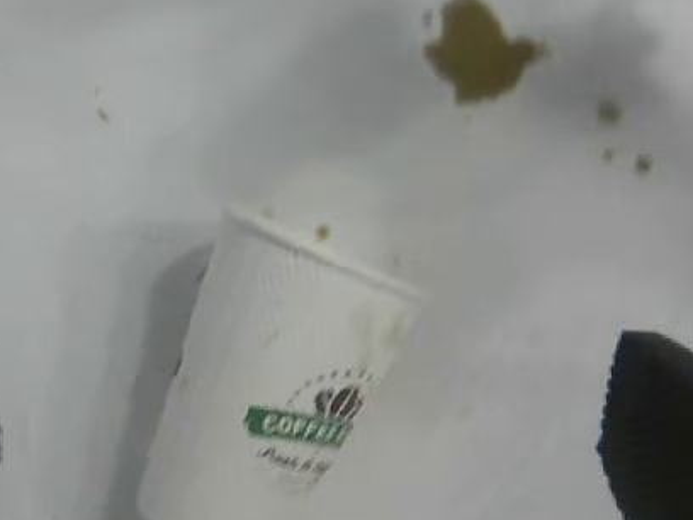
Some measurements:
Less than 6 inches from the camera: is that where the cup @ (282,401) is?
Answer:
No
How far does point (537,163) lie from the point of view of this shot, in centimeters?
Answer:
39.2 centimeters
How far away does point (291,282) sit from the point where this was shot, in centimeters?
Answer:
28.4 centimeters
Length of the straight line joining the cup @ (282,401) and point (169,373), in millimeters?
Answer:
113 millimeters
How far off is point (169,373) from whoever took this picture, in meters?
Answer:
0.390 meters
